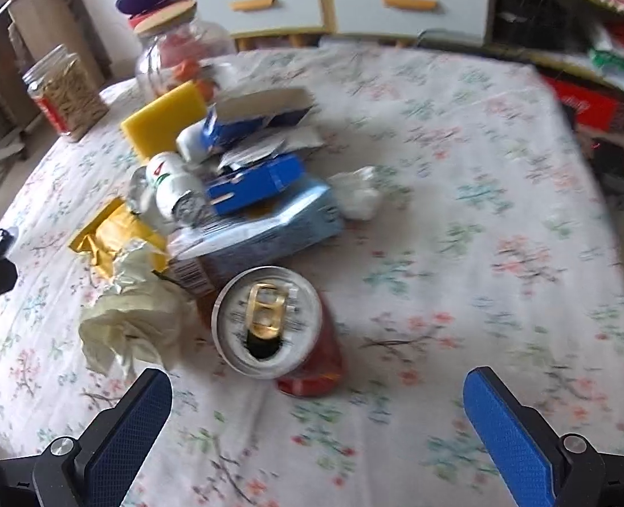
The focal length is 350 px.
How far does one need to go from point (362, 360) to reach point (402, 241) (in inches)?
3.63

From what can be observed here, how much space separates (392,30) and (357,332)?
0.778 meters

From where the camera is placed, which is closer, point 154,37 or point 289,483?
point 289,483

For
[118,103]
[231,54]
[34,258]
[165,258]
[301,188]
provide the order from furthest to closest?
[118,103] > [231,54] > [34,258] > [301,188] > [165,258]

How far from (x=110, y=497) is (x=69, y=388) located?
21.5cm

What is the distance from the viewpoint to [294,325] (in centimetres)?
14.0

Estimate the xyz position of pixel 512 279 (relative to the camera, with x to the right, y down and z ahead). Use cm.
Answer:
(14.0, 1.7, 21.7)

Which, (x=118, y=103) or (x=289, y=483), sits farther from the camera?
(x=118, y=103)

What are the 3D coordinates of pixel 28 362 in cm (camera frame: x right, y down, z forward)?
(-26.0, 9.4, 23.3)

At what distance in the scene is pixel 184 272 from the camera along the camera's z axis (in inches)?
8.47

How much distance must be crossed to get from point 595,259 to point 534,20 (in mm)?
702

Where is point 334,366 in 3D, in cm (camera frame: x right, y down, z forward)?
(1.1, 5.4, 16.3)

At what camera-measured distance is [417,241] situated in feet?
0.809

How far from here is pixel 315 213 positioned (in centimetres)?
22.6

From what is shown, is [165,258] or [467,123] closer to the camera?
[165,258]

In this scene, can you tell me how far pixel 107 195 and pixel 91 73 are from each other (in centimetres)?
152.6

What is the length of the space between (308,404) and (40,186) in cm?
49.3

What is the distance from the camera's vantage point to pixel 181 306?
21.6 cm

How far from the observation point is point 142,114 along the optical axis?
0.992 feet

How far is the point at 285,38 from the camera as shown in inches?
33.72

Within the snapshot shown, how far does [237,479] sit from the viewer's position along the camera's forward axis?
0.172 metres

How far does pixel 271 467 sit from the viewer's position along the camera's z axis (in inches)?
6.88

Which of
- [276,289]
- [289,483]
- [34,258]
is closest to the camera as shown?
[276,289]
